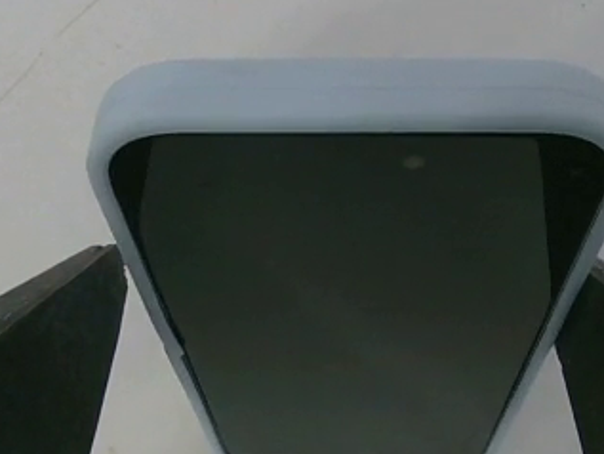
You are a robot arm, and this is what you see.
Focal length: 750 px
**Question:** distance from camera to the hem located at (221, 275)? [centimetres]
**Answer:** Not in the image.

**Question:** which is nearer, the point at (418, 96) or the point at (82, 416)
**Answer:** point at (418, 96)

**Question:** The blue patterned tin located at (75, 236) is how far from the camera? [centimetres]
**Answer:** Not visible.

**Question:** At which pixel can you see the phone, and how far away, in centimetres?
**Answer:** (359, 287), 12.3 cm

